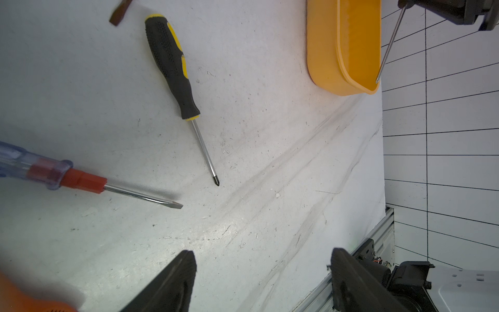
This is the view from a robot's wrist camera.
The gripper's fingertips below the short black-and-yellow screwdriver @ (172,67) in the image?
yes
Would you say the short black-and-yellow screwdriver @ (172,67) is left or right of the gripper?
left
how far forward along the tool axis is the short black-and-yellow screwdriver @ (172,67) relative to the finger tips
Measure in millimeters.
107
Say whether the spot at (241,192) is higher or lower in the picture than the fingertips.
higher
